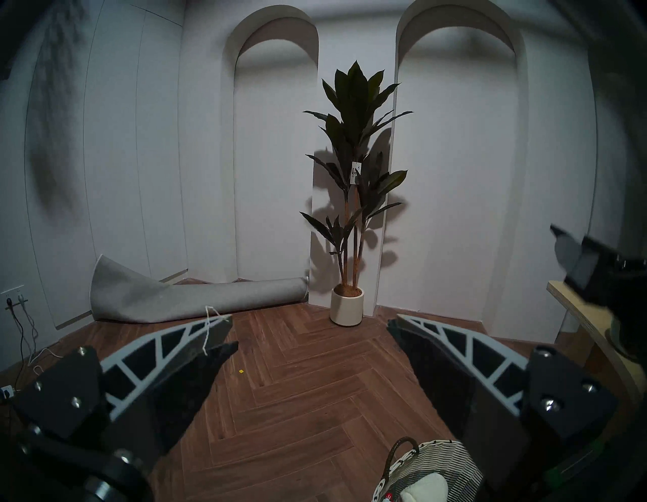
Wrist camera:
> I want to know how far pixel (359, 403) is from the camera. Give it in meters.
1.02 m
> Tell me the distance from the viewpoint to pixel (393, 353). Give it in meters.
1.35 m
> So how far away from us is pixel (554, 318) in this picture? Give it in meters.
1.33 m
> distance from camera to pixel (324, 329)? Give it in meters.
1.56 m
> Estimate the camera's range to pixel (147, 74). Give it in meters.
1.50 m
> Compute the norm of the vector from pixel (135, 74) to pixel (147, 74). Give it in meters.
0.11 m
